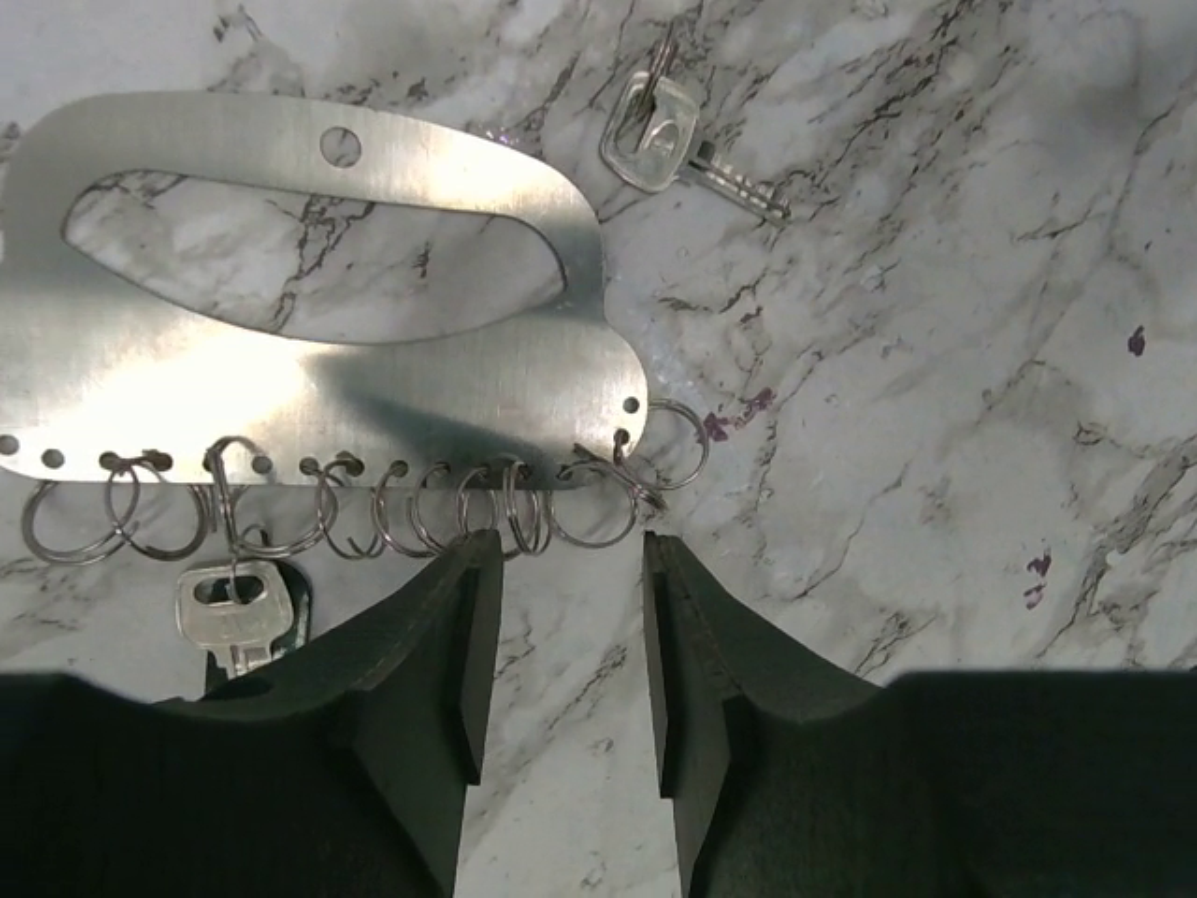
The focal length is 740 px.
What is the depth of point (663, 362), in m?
0.191
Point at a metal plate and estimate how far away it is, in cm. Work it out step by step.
Position in the image: (115, 369)
Edges: (322, 458), (327, 103)
Apparent span = √((327 - 322)² + (458 - 103)²) = 355 px
Actual span ≈ 7.8 cm
Distance from the camera = focal length · actual span / apparent span = 740 · 7.8 / 355 = 16.3 cm
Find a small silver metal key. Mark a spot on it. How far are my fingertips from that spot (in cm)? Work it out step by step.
Where the fingertips would meet: at (571, 551), depth ≈ 14.9 cm
Small silver metal key: at (238, 631), depth ≈ 17.5 cm
Forward = object depth - fingertip depth = 17.5 - 14.9 = 2.6 cm
Right of the fingertips ≈ -8.1 cm
Down from the fingertips ≈ 2.3 cm
Distance = √(forward² + right² + down²) = √(2.6² + (-8.1)² + 2.3²) = 8.8 cm
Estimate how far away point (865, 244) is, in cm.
20.0
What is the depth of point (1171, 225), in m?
0.230
